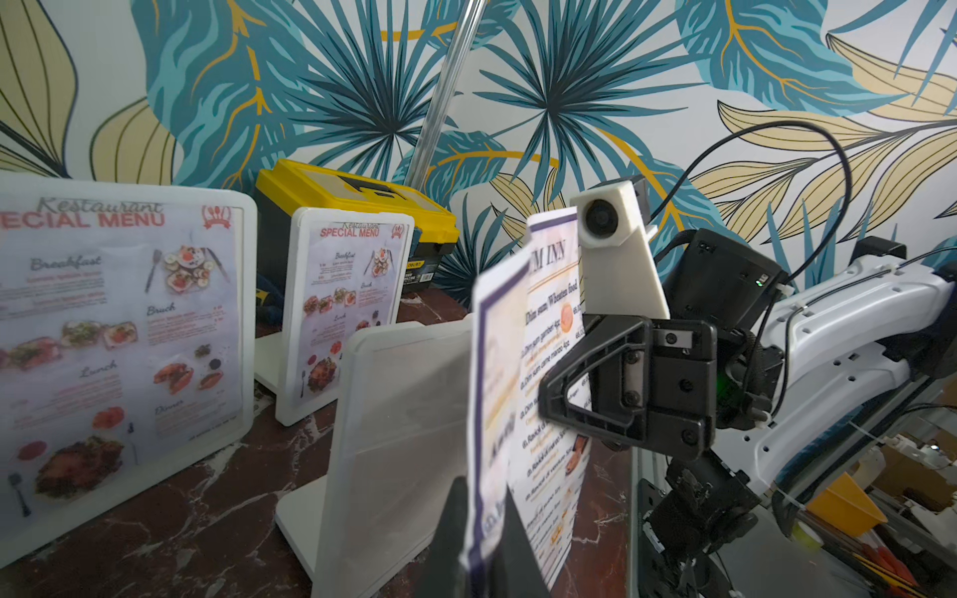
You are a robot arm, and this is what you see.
> To reach the menu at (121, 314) from the image centre, should the gripper move towards or away from the image's right edge?
A: away from
B: towards
A: away from
> From the camera's view, to sweep the menu away from the gripper, do you sweep to the right?
A: no
B: yes
A: no
